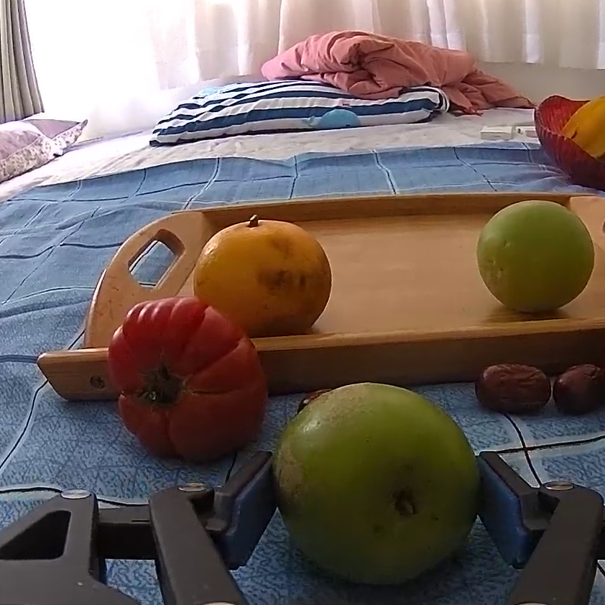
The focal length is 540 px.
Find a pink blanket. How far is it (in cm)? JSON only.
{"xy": [355, 62], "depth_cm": 113.6}
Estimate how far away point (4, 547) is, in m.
0.07
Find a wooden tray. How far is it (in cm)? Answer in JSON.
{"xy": [411, 315], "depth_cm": 28.5}
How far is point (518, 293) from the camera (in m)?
0.26
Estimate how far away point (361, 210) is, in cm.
44.2
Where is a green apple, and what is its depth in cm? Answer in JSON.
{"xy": [375, 473], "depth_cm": 12.1}
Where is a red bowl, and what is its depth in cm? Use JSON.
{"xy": [587, 172], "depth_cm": 57.0}
